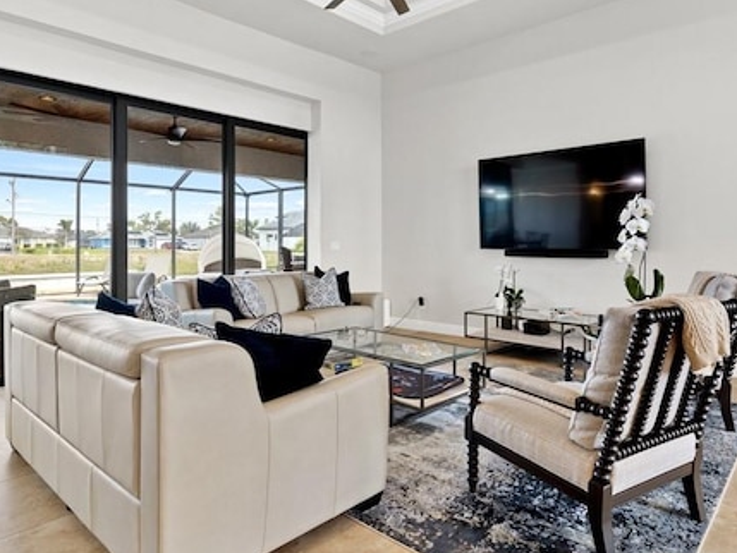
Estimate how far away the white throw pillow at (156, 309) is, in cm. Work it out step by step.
Edges: (135, 311), (180, 312)
True span ≈ 26.8 cm
Span in pixels = √((180 − 135)² + (312 − 311)²) = 45 px
Focal length ≈ 520 px
Distance from the camera = focal length × true span ÷ span in pixels = 520 × 26.8 ÷ 45 = 309.7 cm
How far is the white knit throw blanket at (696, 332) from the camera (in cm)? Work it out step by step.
Edges: (652, 298), (709, 375)
True span ≈ 32.9 cm
Span in pixels = √((709 − 652)² + (375 − 298)²) = 96 px
Distance from the camera = focal length × true span ÷ span in pixels = 520 × 32.9 ÷ 96 = 178.2 cm
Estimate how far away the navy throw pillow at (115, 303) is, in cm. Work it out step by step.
Edges: (96, 298), (135, 309)
True span ≈ 21.0 cm
Span in pixels = √((135 − 96)² + (309 − 298)²) = 41 px
Distance from the camera = focal length × true span ÷ span in pixels = 520 × 21.0 ÷ 41 = 266.3 cm
